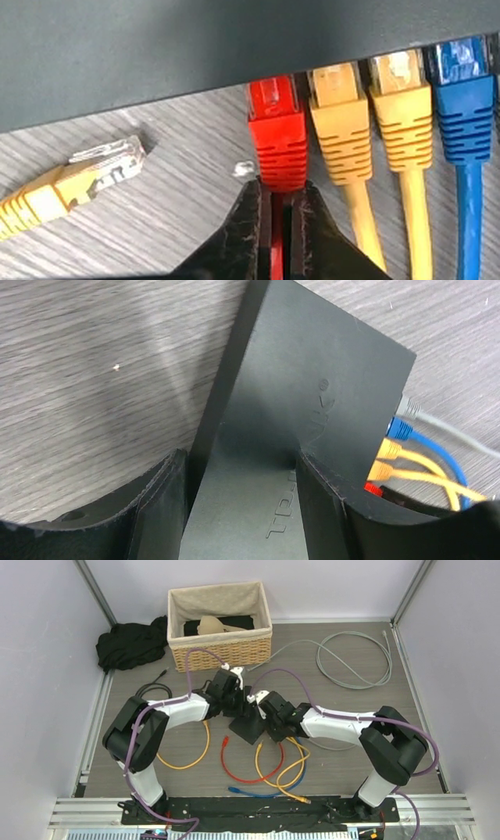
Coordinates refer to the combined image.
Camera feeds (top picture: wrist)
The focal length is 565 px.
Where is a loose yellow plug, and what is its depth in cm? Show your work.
Pixel: (108, 164)
Edge pixels: (14, 193), (34, 228)
Span in the image = √((34 - 14)² + (228 - 193)²) = 40 px
True span ≈ 1.0 cm
Distance = focal length · true span / span in the image = 565 · 1.0 / 40 = 14.1 cm
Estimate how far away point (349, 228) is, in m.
0.159
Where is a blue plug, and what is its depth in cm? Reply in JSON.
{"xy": [463, 107], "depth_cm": 12.9}
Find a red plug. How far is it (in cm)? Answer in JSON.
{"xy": [277, 128], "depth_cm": 12.8}
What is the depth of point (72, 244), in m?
0.160
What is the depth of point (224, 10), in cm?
11.0
